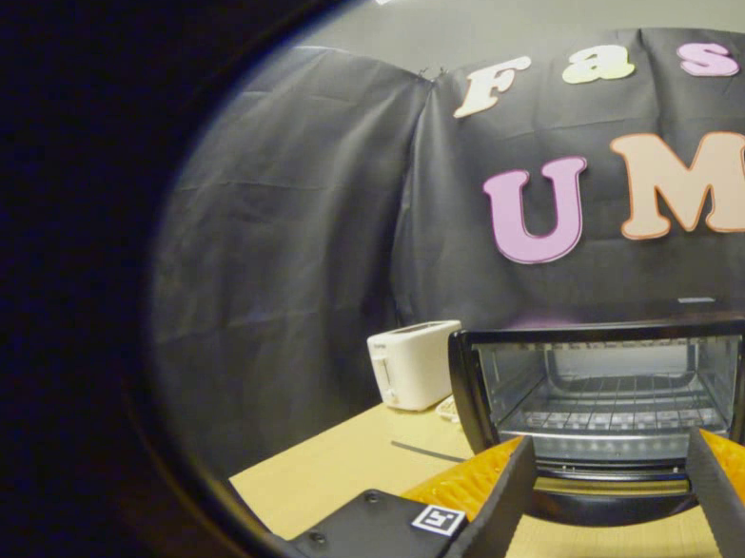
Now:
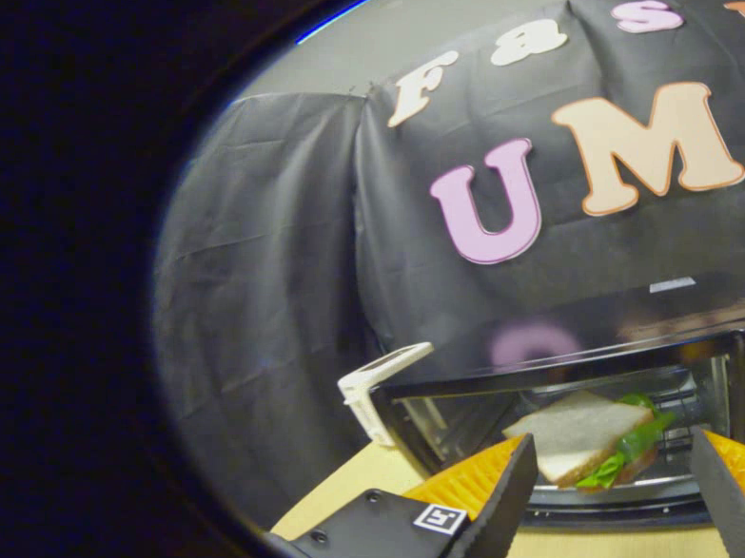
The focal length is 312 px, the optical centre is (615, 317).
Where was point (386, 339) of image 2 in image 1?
[405, 314]
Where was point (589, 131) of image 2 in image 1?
[639, 163]
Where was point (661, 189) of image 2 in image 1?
[690, 225]
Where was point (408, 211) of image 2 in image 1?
[457, 200]
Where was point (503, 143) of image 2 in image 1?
[562, 157]
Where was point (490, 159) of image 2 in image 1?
[546, 169]
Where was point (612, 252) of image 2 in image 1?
[636, 273]
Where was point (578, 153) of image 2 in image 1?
[626, 181]
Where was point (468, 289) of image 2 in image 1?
[498, 282]
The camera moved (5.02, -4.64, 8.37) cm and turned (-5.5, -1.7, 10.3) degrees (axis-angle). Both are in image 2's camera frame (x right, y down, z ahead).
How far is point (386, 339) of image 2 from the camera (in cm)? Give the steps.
Match in image 1: (405, 314)
Lens distortion: too large to triangulate
Depth by eye ≈ 74.8 cm
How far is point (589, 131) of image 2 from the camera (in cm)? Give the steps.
Match in image 1: (639, 163)
Lens distortion: too large to triangulate
Depth by eye ≈ 54.3 cm
